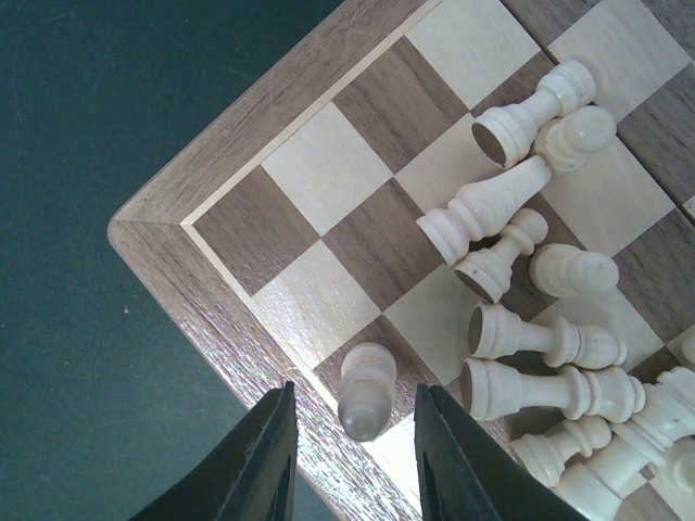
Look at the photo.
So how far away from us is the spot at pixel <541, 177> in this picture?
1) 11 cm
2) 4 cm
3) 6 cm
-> 1
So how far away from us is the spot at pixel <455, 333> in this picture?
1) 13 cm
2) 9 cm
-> 1
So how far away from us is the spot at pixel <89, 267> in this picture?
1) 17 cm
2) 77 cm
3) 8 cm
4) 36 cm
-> 1
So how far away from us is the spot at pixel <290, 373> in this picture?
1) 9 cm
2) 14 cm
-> 2
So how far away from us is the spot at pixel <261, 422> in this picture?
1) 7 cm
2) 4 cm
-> 1
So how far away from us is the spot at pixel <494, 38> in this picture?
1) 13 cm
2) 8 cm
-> 1
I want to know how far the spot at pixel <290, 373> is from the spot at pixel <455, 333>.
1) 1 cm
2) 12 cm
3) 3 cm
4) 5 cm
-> 4
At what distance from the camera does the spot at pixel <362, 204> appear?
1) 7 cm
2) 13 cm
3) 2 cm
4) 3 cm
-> 2
